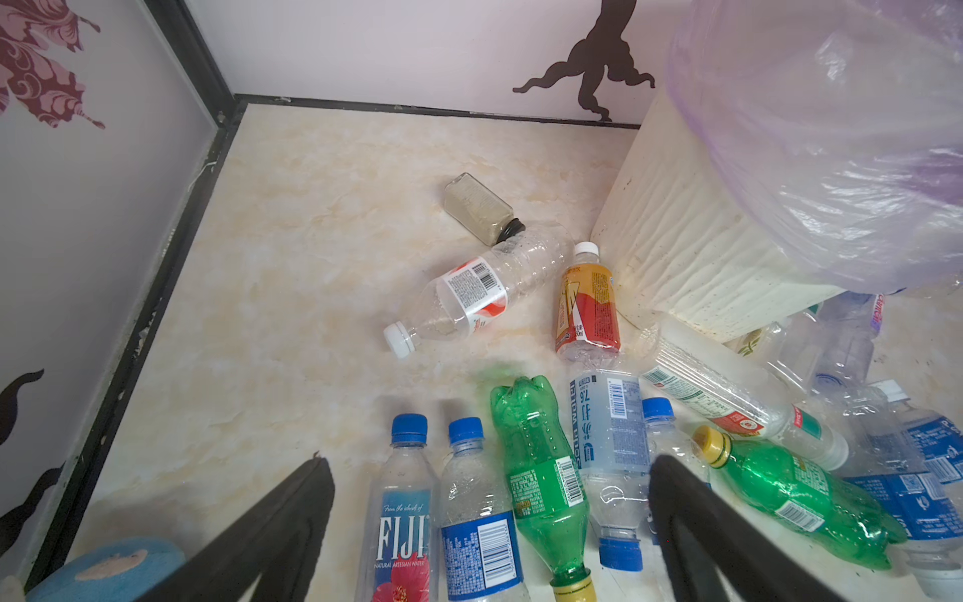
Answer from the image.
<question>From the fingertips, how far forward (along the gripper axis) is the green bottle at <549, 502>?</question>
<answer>3.8 in</answer>
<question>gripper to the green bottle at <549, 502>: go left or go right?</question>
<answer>right</answer>
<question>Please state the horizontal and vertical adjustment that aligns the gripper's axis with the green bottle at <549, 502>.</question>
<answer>1.9 in to the right, 6.3 in down</answer>
